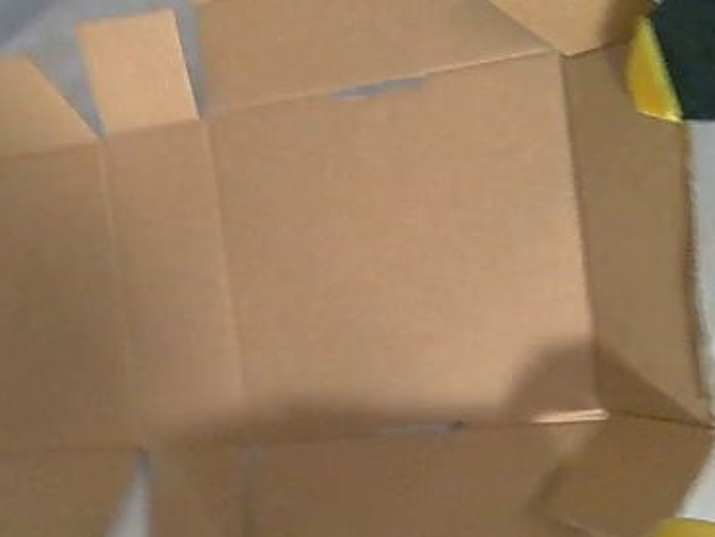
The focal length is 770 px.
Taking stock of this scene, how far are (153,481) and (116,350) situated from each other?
6.2 centimetres

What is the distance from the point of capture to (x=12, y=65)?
0.310m

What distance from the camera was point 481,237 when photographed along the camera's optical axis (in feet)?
1.061

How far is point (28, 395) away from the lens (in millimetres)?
339

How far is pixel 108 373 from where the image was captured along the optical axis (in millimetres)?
339

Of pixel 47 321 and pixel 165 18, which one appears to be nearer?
pixel 165 18

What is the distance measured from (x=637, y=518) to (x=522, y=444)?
0.058m

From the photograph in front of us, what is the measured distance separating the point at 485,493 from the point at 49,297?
20.5cm

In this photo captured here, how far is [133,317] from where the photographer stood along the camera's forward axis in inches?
13.21

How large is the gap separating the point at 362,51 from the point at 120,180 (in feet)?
0.384

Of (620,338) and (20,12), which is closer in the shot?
(620,338)

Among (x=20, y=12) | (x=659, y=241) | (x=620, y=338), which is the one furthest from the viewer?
(x=20, y=12)

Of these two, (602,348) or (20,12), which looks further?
(20,12)

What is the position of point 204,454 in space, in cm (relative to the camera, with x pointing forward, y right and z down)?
(34.5, -7.0, 8.5)

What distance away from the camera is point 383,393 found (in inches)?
13.29

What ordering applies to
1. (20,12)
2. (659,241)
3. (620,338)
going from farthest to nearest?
(20,12) > (620,338) > (659,241)

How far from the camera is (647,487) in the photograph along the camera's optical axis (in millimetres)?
291

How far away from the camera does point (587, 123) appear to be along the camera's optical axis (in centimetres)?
30.9

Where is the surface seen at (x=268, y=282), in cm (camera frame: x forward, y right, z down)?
(33.3, -3.9, 0.6)

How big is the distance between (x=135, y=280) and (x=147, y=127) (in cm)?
6.7

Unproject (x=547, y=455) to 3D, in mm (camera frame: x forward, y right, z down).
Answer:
(324, 76, 76)

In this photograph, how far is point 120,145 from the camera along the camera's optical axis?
326 millimetres

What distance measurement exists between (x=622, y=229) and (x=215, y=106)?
170 millimetres
